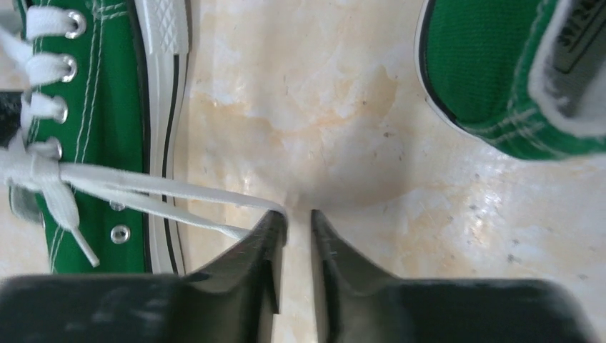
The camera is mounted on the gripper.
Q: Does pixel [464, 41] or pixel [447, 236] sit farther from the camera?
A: pixel [447, 236]
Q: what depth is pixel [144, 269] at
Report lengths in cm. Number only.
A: 16.5
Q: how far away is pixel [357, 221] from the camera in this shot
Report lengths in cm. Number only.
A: 14.9
